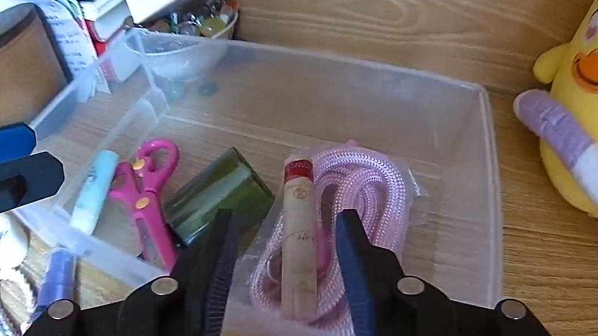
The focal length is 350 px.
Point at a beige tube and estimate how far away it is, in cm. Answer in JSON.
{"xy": [299, 246], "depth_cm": 15.1}
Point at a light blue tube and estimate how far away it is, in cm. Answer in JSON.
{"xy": [96, 190], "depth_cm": 20.1}
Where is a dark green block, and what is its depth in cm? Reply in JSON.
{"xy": [217, 196], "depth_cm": 17.2}
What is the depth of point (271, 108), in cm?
25.4
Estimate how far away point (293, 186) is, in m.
0.17
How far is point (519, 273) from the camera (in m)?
0.17
